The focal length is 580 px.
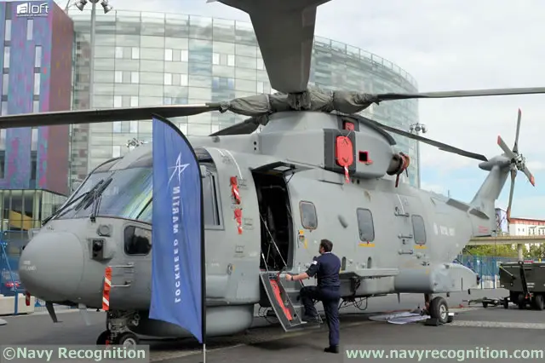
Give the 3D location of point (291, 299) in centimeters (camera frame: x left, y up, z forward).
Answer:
(-31, -191, 941)

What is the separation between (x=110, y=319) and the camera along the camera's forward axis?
8055mm

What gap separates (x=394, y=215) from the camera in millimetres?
12305

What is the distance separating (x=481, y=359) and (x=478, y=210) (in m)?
8.18

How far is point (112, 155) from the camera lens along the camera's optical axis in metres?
48.4

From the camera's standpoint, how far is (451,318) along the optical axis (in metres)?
12.4

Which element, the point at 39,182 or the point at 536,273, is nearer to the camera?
the point at 536,273

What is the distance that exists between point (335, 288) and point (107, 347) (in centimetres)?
335

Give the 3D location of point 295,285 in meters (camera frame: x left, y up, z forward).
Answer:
(-0.38, -1.71, 9.57)

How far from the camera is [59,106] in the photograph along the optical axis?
155ft

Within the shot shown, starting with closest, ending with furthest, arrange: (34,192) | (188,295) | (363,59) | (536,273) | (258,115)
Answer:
(188,295), (258,115), (536,273), (34,192), (363,59)

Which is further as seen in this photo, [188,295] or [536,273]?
[536,273]

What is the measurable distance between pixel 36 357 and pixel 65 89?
4384 centimetres

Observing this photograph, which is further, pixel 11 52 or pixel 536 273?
pixel 11 52

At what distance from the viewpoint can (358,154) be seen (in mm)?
11492

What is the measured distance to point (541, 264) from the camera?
1688 centimetres

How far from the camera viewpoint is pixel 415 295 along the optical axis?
78.8ft

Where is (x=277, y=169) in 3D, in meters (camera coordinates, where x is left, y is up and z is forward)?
(-0.08, 0.19, 9.70)

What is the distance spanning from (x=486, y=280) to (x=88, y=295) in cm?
3240

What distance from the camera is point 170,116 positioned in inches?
377

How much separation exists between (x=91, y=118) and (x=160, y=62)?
139 feet

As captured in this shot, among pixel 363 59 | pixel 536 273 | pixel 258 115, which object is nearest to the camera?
pixel 258 115

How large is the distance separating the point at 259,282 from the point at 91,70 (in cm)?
1967
